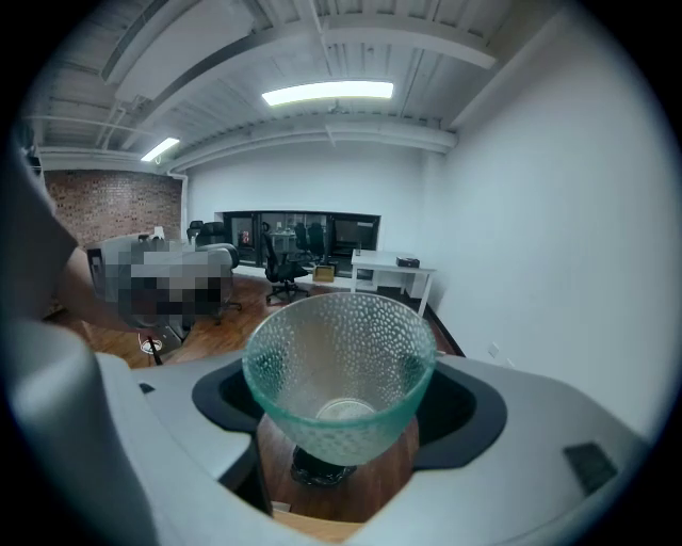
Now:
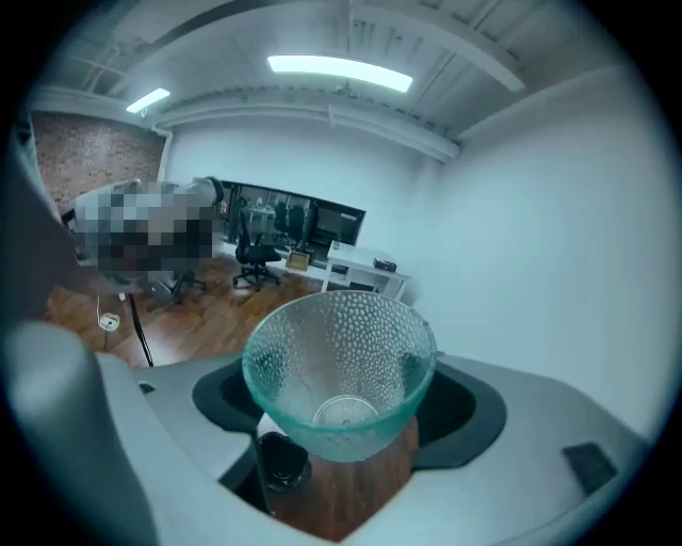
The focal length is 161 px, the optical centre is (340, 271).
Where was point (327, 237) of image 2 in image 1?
[348, 247]
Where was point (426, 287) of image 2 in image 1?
[452, 277]
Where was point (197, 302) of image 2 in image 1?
[235, 321]
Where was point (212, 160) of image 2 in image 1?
[228, 194]
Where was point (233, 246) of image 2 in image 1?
[262, 269]
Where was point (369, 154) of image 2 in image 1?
[372, 161]
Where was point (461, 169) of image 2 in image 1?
[462, 155]
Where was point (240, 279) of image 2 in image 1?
[272, 297]
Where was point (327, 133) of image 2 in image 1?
[330, 150]
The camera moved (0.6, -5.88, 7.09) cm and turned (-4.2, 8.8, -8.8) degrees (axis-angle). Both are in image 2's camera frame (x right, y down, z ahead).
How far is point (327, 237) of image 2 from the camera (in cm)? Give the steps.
Same point in image 1: (348, 247)
Lens distortion: small
Corrected for the turn = (348, 247) rotated by (4.2, -8.8, 8.8) degrees = (328, 234)
Disparity in y = 234 - 237 = -3 px, too small to triangulate
Depth ≈ 273.3 cm
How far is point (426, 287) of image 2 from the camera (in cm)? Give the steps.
Same point in image 1: (452, 277)
Lens distortion: too large to triangulate
Depth ≈ 155.9 cm
